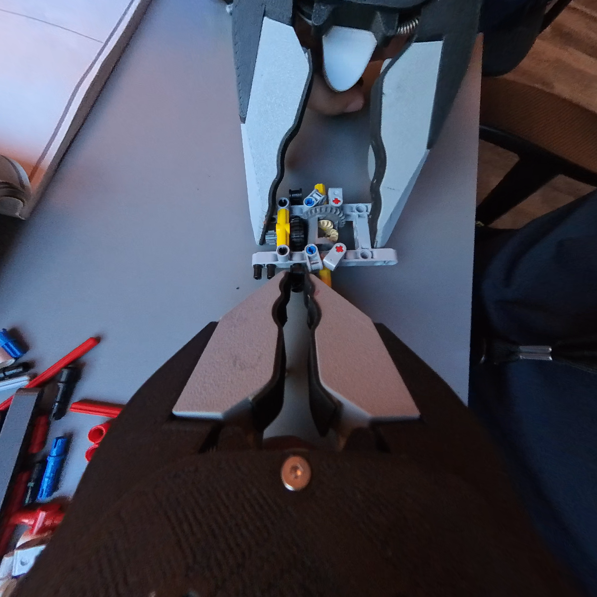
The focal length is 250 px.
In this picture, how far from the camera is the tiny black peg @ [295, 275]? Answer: 14.1 cm.
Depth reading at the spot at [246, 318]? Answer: 9.6 cm.
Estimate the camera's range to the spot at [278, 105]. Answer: 12.1 cm.
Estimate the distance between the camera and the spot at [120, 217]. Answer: 15.2 cm.
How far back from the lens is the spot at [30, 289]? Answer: 13.3 cm.
